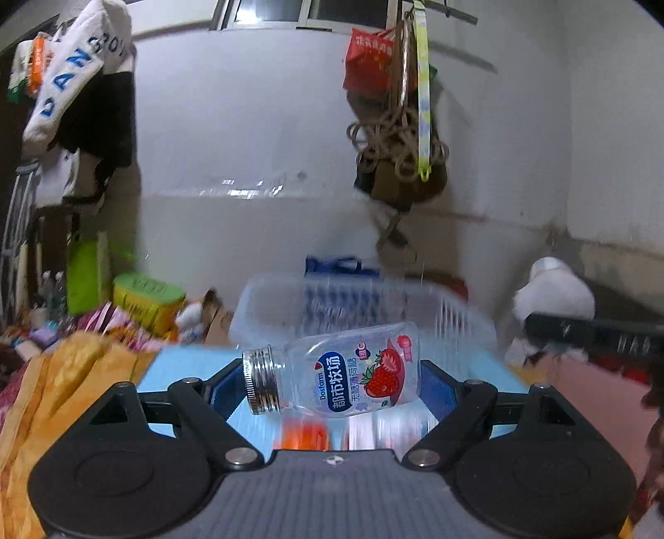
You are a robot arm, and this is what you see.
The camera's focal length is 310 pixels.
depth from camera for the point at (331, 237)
1.093 m.
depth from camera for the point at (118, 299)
0.920 m.
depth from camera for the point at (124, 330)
0.828 m.
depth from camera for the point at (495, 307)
1.225 m.
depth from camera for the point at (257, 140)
0.964 m.
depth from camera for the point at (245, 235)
1.063 m.
